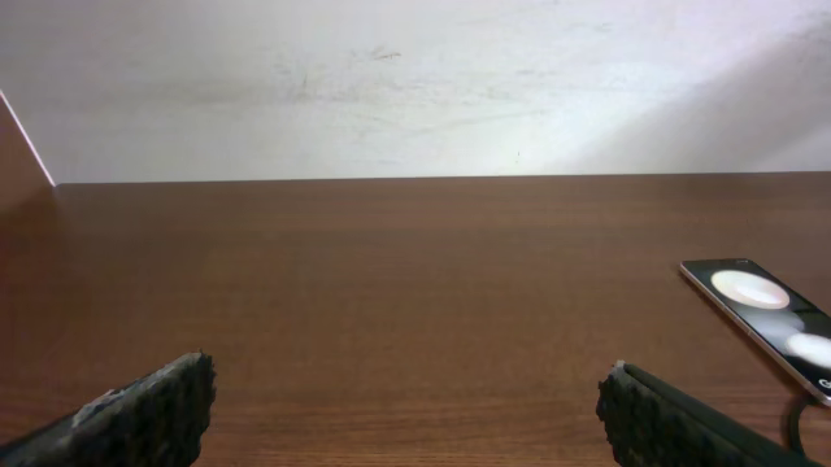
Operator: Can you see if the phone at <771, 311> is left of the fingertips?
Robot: Nope.
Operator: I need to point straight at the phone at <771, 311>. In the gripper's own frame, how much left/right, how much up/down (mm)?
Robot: 292 mm to the right / 136 mm down.
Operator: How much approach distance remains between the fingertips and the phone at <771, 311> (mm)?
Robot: 209 mm.
